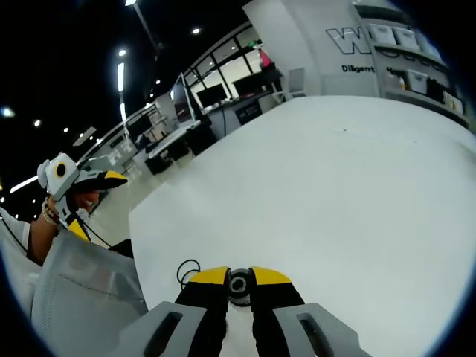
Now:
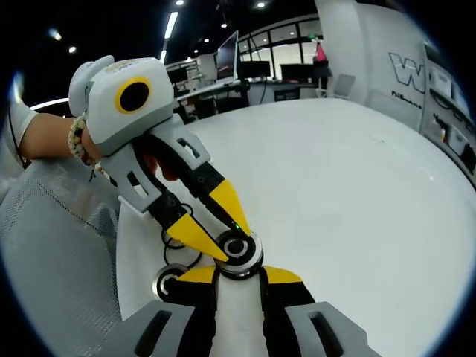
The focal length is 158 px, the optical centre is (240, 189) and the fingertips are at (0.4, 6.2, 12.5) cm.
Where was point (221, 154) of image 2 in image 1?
[207, 196]
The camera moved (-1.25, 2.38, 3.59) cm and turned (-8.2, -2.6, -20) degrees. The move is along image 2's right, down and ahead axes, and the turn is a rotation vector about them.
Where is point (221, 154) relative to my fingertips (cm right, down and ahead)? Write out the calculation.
Match in image 1: (207, 196)
Lens distortion: too large to triangulate
Depth by eye ≈ 28.2 cm
Right of the camera ≈ -3.4 cm
Down from the camera ≈ -6.4 cm
Offset = (right, down, depth) - fingertips = (-3.4, -6.4, 28.2) - (0.4, 6.2, 12.5) = (-3.8, -12.6, 15.7) cm
If I closed now, would that point be between the fingertips? no
